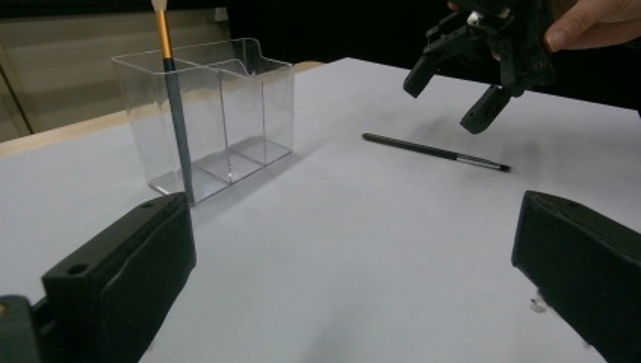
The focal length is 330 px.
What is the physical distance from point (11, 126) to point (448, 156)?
149.3 centimetres

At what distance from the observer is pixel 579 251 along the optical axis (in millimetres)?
66

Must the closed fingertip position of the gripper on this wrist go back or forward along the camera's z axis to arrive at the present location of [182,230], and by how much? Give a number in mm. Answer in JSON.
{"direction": "back", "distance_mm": 29}

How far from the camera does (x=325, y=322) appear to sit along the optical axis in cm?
17.1

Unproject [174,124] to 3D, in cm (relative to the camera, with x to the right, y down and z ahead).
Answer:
(-9.5, -3.7, 21.2)

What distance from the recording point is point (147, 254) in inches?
2.74

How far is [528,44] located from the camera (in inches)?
10.08

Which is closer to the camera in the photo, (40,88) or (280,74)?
(280,74)

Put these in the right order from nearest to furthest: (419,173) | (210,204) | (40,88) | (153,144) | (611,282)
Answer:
(611,282) < (153,144) < (210,204) < (419,173) < (40,88)

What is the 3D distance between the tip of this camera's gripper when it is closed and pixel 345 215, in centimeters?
13.7

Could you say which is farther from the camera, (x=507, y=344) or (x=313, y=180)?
(x=313, y=180)

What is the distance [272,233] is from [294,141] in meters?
0.148

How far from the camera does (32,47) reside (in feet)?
3.730

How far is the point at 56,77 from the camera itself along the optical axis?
1226 mm

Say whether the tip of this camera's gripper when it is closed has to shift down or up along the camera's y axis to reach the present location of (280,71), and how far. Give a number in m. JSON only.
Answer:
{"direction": "up", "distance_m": 0.099}

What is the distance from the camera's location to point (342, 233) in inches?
9.09

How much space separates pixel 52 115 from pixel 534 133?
61.81 inches

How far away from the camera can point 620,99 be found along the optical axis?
852 mm

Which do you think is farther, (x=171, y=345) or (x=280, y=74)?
(x=280, y=74)

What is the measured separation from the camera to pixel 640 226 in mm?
255

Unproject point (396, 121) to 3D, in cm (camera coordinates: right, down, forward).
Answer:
(9.6, -7.6, 41.5)

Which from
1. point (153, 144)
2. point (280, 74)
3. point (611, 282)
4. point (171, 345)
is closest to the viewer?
point (611, 282)

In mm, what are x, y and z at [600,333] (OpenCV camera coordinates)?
(54, 30, 63)

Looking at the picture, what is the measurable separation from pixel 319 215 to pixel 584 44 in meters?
0.271

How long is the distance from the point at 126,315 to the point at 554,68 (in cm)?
30.2

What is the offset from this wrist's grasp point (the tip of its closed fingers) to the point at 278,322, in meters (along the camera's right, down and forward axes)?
(-0.031, 0.066, 0.056)

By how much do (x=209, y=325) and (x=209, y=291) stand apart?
2.3 cm
